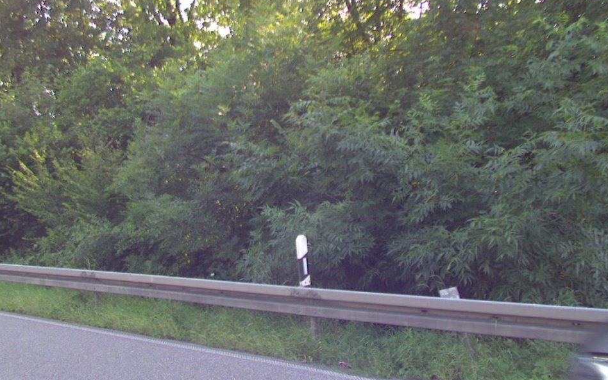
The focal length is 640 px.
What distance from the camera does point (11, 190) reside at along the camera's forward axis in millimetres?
16591

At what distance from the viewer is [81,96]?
20929 millimetres

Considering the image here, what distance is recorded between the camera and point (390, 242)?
8004 millimetres

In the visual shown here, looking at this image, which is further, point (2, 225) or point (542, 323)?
point (2, 225)

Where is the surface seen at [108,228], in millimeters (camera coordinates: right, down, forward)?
(-3922, 755, 12485)

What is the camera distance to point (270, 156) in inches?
366

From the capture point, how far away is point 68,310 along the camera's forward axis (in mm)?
9438

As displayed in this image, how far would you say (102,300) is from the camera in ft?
30.7

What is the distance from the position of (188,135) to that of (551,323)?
7.25 metres

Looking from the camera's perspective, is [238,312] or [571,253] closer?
[571,253]

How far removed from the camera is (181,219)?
9.59m

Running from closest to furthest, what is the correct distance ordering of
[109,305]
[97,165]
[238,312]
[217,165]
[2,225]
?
1. [238,312]
2. [109,305]
3. [217,165]
4. [97,165]
5. [2,225]

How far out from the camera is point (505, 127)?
29.3 feet

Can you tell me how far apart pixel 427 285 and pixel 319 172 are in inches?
141

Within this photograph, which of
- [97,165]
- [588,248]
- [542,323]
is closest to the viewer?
[542,323]

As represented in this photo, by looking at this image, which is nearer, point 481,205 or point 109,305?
point 481,205

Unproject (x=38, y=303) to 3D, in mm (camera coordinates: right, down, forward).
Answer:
(-4278, 1776, 9841)

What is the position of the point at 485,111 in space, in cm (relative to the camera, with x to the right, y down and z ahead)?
(223, -94, 832)

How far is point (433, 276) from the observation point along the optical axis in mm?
6902

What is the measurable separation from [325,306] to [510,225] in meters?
2.05

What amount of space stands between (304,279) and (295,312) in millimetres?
369

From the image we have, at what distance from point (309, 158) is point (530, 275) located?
403 cm

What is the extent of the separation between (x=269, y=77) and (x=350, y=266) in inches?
182
